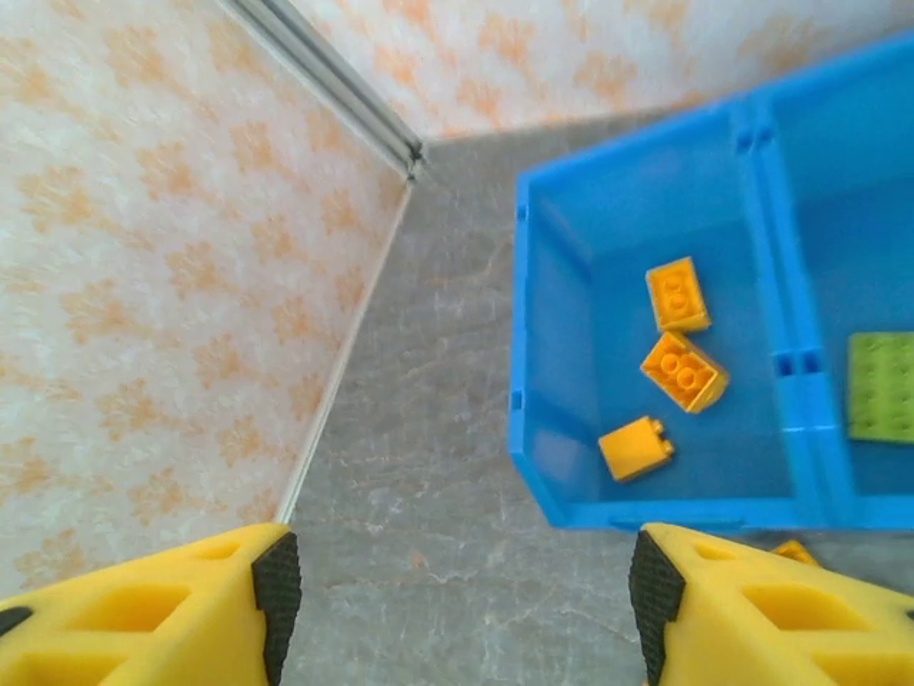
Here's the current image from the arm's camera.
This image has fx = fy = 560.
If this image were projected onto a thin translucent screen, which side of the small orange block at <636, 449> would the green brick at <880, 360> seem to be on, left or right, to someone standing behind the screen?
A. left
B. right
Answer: A
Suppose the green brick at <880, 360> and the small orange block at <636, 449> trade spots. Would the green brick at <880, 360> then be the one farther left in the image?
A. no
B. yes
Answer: B
